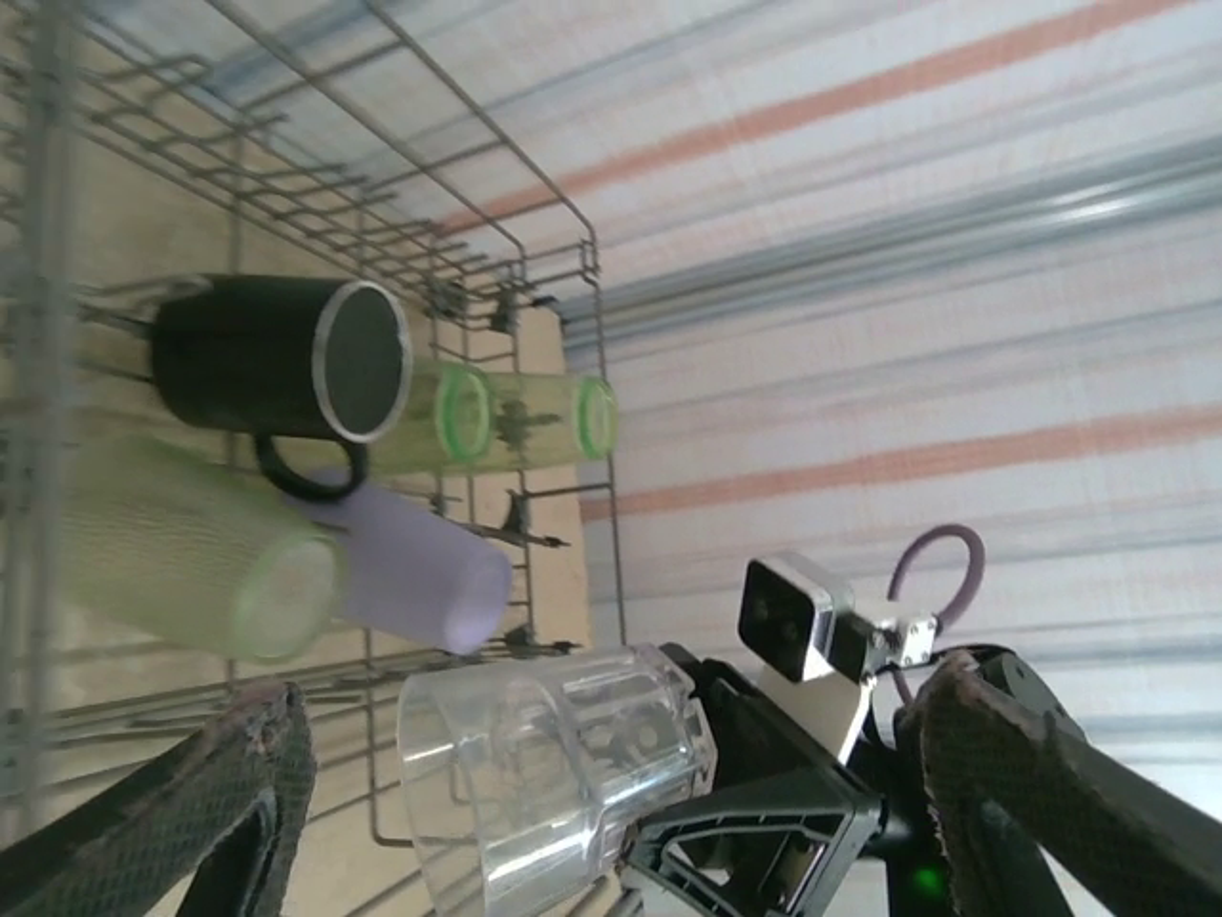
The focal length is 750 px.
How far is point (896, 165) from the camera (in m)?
0.721
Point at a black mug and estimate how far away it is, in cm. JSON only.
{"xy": [270, 358], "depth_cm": 33.6}
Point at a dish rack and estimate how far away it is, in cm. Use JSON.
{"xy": [107, 96], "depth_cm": 41.2}
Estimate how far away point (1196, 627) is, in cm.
73.8
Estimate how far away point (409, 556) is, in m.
0.390
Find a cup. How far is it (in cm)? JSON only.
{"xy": [188, 553], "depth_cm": 28.1}
